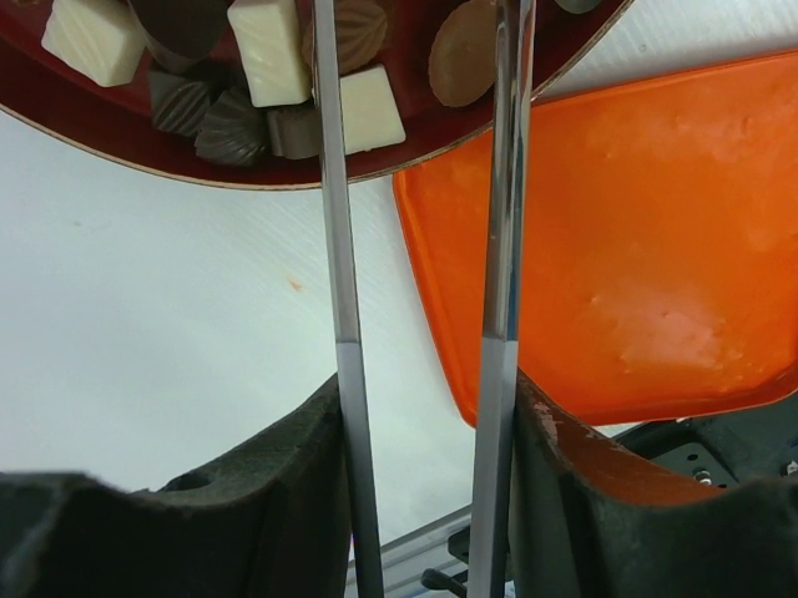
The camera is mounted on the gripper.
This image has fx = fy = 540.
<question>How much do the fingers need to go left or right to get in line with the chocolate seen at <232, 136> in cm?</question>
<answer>Left 7.1 centimetres.</answer>
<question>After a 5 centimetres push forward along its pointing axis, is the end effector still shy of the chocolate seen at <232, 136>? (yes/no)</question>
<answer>Yes.</answer>
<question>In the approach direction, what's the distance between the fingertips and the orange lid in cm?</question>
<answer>Approx. 10.0 centimetres.</answer>
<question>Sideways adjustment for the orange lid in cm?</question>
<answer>Right 10.9 centimetres.</answer>
